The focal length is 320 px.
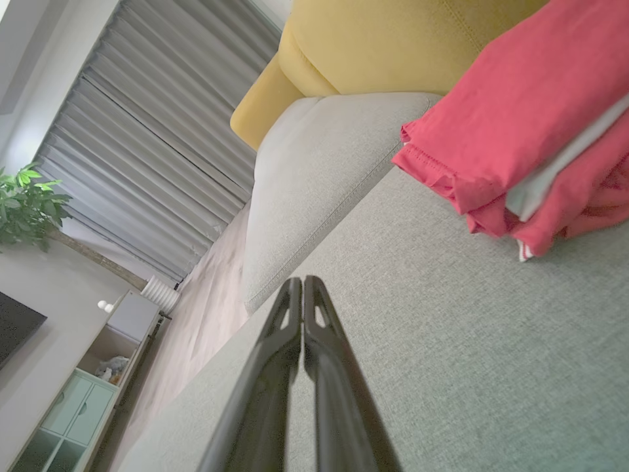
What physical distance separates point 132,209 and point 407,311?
405.6cm

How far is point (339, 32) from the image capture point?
0.813 m

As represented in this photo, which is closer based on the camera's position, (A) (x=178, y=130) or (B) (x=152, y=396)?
(B) (x=152, y=396)

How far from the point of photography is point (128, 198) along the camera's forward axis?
3.590m

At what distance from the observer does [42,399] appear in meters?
1.983

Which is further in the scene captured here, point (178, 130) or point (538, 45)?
point (178, 130)

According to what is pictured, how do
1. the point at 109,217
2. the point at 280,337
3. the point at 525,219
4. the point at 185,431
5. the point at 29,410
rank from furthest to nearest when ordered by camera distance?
the point at 109,217 → the point at 29,410 → the point at 185,431 → the point at 525,219 → the point at 280,337

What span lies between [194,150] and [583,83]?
374.4 centimetres

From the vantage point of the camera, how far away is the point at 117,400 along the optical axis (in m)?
2.050

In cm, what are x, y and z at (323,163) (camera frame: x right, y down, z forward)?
(1.8, -14.9, 68.9)

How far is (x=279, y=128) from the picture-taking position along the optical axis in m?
2.059

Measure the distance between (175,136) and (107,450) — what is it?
2.902 meters

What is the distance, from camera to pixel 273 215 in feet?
2.485

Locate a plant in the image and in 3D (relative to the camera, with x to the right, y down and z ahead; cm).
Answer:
(21, 206), at (-248.1, -25.4, 259.1)

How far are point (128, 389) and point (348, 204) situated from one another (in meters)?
2.940

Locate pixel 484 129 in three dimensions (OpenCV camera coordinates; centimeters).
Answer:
(9.7, -6.1, 19.4)

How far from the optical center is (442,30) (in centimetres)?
48.9

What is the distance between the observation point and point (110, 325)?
2434mm
